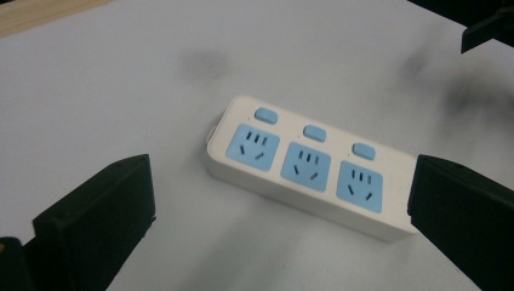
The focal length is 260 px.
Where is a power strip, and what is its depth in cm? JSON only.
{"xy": [303, 165], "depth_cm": 19.6}
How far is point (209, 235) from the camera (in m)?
0.186
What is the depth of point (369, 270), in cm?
18.9
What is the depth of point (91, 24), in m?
0.292
